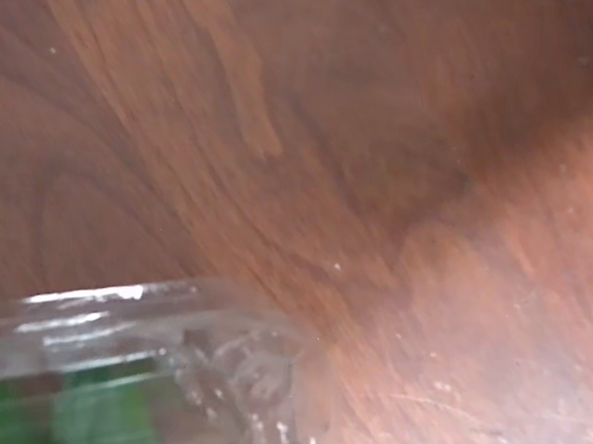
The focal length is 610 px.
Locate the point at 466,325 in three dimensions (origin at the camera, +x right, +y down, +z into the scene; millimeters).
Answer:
(38, 23, 139)

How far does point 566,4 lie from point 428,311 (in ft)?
0.219

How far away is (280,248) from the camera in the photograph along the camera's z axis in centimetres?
13.8

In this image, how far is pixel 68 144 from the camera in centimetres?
13.8

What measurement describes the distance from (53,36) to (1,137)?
0.078 ft

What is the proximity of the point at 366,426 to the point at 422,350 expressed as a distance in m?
0.021

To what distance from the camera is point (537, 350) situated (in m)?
0.139

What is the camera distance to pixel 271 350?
5.46 inches

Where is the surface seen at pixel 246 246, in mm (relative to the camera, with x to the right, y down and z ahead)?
(-12, 6, 138)

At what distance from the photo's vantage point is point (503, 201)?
0.139m

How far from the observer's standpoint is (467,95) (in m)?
0.138

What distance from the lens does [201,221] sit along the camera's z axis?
0.454 ft

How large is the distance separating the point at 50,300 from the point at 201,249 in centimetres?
3.7

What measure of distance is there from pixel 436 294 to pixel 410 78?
4.5cm

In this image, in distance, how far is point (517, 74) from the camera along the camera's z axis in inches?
5.43

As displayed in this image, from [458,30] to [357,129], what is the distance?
2.8 centimetres

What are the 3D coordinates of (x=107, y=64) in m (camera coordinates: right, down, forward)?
(-0.042, -0.031, 0.138)

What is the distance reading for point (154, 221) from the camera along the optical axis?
0.138 metres
